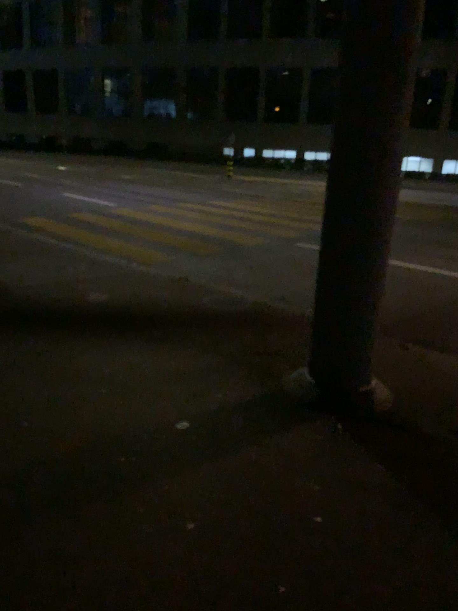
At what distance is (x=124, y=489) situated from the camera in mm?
2260

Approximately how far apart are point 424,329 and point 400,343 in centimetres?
61

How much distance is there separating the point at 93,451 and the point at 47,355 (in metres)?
1.36

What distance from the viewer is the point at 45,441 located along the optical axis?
2.60 metres

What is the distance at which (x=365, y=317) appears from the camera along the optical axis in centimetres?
297

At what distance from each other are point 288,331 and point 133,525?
2.56 meters

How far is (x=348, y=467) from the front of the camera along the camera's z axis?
2.46m

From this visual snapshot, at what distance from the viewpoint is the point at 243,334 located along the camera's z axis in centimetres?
425

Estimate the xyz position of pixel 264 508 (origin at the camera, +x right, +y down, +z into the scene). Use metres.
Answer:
(0.16, 0.89, 2.18)

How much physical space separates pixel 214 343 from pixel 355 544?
2210mm

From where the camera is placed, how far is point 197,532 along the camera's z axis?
2.02 metres

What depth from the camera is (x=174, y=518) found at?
2.10 metres

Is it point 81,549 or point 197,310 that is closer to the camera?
point 81,549

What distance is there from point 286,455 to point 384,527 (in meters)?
0.61

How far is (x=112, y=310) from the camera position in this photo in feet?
15.5

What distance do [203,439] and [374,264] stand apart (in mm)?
1337

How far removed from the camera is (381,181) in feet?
8.91

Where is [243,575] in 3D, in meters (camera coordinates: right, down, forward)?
(0.05, 0.98, 1.82)

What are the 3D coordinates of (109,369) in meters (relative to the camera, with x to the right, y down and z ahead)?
(-0.81, 0.48, 3.49)
